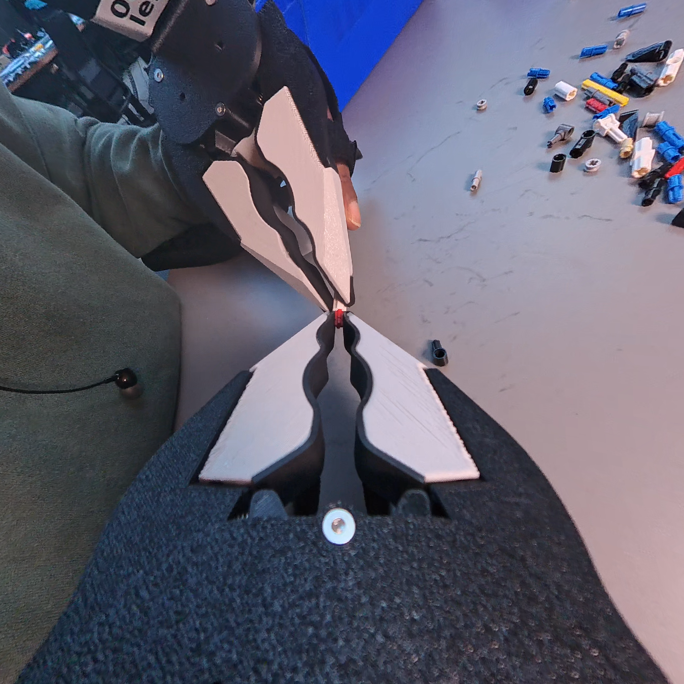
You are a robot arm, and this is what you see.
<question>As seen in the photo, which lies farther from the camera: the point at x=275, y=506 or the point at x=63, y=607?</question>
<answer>point at x=63, y=607</answer>
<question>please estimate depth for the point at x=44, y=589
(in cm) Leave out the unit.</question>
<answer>14.0</answer>
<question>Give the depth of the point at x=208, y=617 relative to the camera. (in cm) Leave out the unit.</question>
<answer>4.1</answer>
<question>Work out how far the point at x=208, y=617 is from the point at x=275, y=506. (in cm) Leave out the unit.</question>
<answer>1.9</answer>
